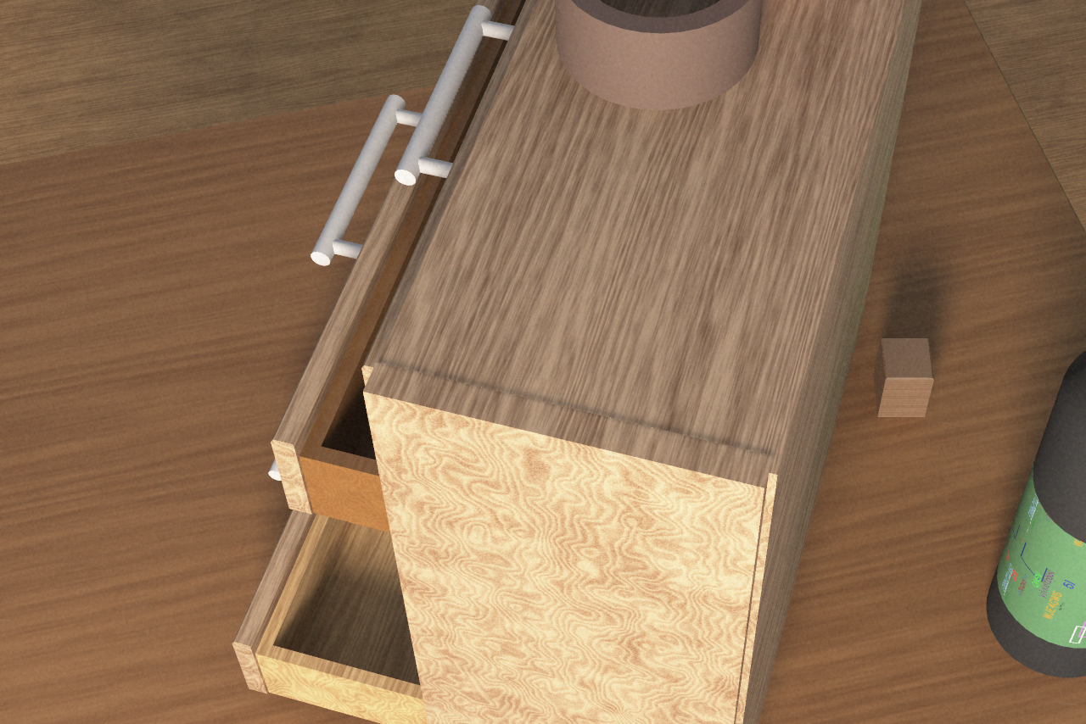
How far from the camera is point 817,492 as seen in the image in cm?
118.2

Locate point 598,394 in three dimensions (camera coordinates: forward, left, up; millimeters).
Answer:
(734, -23, -13)

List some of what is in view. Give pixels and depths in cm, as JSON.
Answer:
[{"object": "block", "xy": [903, 377], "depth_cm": 118.7}]

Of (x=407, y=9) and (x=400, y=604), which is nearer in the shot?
(x=400, y=604)

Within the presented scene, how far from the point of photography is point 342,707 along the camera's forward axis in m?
1.08

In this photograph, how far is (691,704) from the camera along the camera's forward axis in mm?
878

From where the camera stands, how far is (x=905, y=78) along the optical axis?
41.52 inches

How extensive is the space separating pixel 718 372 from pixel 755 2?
0.589ft

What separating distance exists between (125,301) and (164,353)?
5.8cm

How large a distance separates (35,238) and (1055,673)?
2.566 feet

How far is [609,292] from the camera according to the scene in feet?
2.51

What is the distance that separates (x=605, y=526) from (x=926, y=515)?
0.47 metres

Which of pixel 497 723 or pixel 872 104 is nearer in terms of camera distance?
pixel 872 104

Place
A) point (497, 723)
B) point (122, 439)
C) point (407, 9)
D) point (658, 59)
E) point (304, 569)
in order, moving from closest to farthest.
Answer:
point (658, 59) → point (497, 723) → point (304, 569) → point (122, 439) → point (407, 9)

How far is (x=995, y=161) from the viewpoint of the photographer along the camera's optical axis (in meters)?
1.35

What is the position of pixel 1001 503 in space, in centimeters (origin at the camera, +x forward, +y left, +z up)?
(118.2, -30.0, -9.2)

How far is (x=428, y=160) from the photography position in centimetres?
87.0

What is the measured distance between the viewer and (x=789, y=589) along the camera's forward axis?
1094 millimetres
